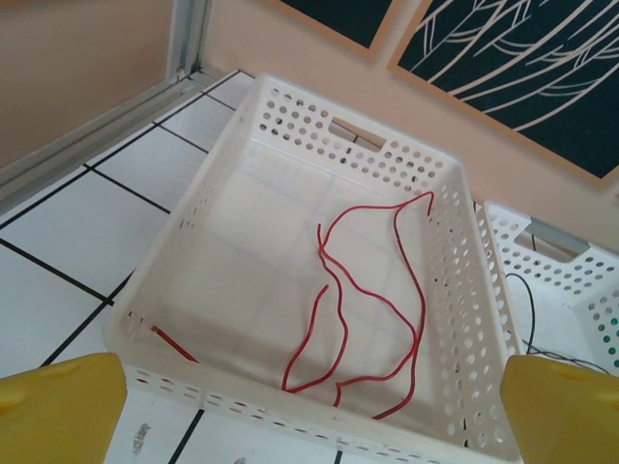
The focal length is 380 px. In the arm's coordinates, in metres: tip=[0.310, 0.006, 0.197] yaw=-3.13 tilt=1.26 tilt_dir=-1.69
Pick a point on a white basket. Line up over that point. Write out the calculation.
White basket: pixel (348, 145)
Where the gripper would land: below the picture
Gap right in the picture ≈ 0.100 m
Gap up in the picture ≈ 0.345 m
Picture right, in the arm's axes = (cos(yaw), sin(yaw)) = (cos(-3.13), sin(-3.13)) = (-1.000, -0.012)
Picture up, in the arm's axes = (-sin(yaw), cos(yaw)) = (0.012, -1.000)
Move = gap right · picture right + gap up · picture up = 0.100 · (-1.000, -0.012) + 0.345 · (0.012, -1.000) = (-0.096, -0.346) m
Goal = tip + move = (0.310, 0.006) + (-0.096, -0.346) = (0.214, -0.340) m
Length of the move = √((-0.096)² + (-0.346)²) = 0.359 m
Lined up already (within 0.02 m)? 0.359 ≥ 0.02, so no
